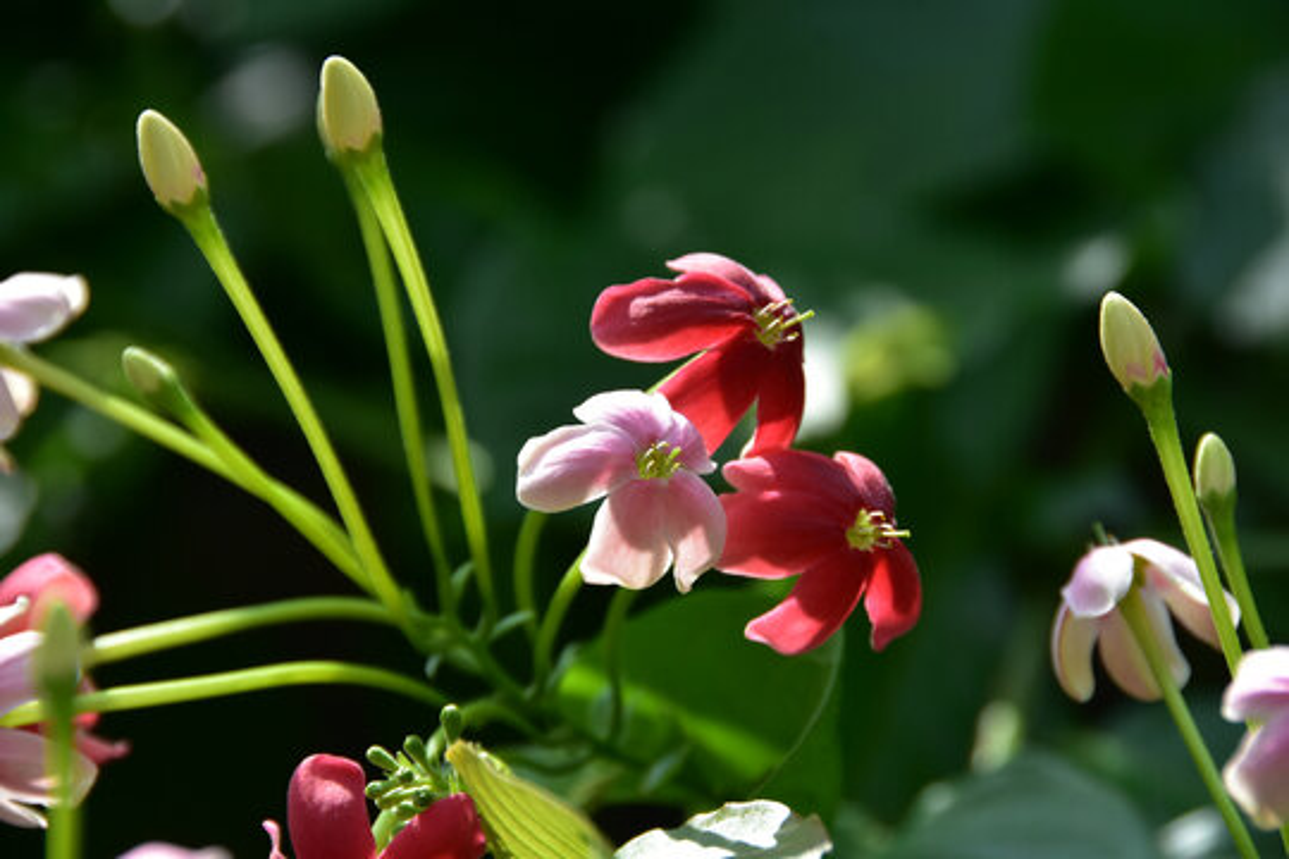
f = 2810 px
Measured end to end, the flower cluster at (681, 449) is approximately 5.4 cm.
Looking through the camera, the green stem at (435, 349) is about 36.2 cm away.
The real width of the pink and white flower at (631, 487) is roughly 2.4 cm.
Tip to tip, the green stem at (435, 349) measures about 6.2 cm.
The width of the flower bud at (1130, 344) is 0.6 cm.
